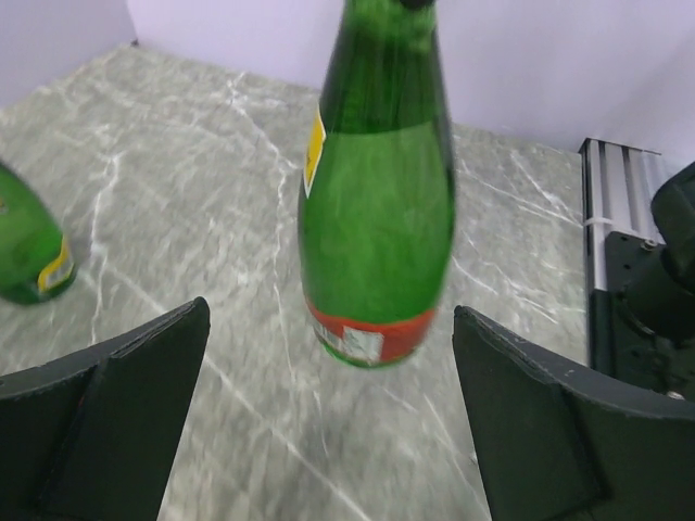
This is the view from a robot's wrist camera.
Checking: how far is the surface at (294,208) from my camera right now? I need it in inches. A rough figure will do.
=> about 17 inches
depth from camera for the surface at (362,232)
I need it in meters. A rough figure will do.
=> about 0.15 meters
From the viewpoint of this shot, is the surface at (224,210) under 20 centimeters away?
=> no
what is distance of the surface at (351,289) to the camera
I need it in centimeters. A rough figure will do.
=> about 17 centimeters
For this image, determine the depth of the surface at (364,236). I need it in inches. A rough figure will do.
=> about 6 inches
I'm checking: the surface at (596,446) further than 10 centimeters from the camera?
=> no
